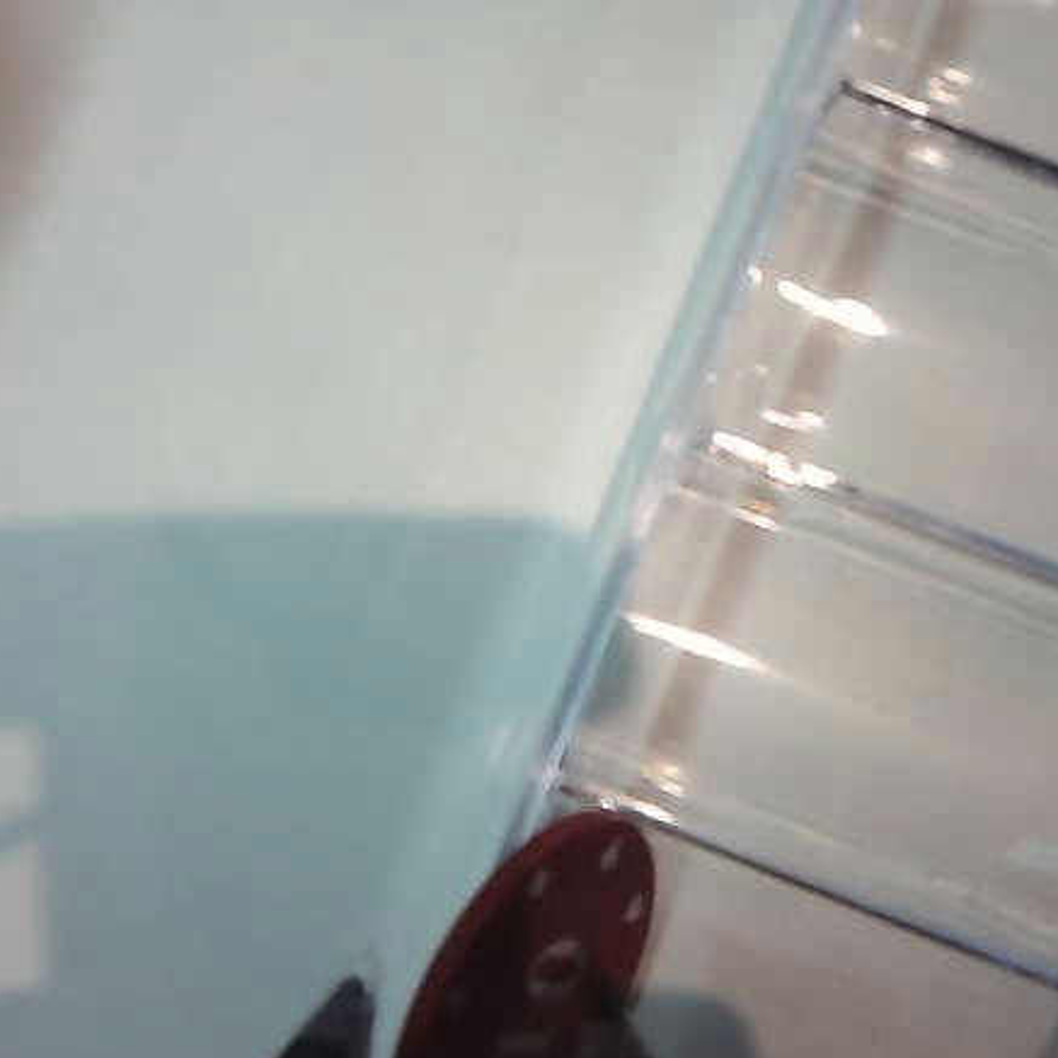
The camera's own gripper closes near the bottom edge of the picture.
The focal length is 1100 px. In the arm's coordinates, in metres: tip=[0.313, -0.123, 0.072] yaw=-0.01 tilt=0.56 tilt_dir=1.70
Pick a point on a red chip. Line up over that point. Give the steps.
Red chip: pixel (548, 943)
Going straight down, the gripper lands at: (478, 1017)
Gap right in the image ≈ 0.006 m
Gap up in the image ≈ 0.005 m
Image right, in the arm's axes = (cos(yaw), sin(yaw)) = (cos(-0.01), sin(-0.01)) = (1.000, -0.010)
Image up, in the arm's axes = (-sin(yaw), cos(yaw)) = (0.010, 1.000)
Move = gap right · image right + gap up · image up = 0.006 · (1.000, -0.010) + 0.005 · (0.010, 1.000) = (0.006, 0.005) m
New position = tip + move = (0.313, -0.123) + (0.006, 0.005) = (0.319, -0.118) m
Length of the move = √(0.006² + 0.005²) = 0.008 m
Lined up to begin with (within 0.02 m)? 0.008 < 0.02, so yes
